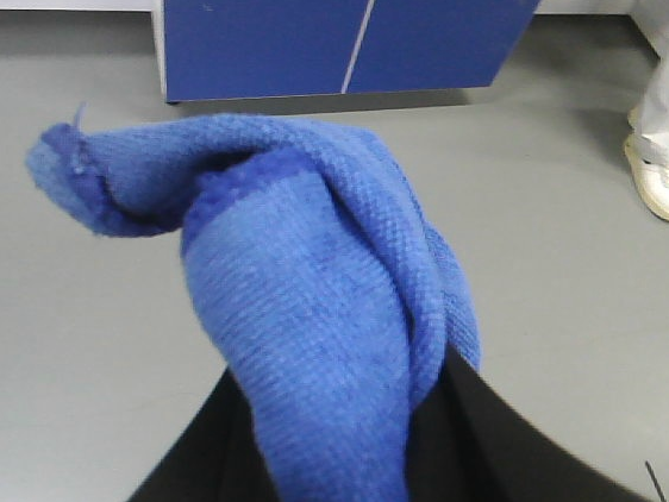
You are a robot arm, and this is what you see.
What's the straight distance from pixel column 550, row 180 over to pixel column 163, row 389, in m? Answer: 1.061 metres
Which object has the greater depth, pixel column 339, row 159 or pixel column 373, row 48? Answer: pixel column 373, row 48
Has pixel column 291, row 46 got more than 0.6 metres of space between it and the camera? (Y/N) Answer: Y
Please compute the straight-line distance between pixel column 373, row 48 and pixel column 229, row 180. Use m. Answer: 1.272 metres
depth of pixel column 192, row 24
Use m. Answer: 1.109 metres
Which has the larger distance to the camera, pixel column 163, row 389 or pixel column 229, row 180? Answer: pixel column 163, row 389
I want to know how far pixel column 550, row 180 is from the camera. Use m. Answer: 1.517 metres
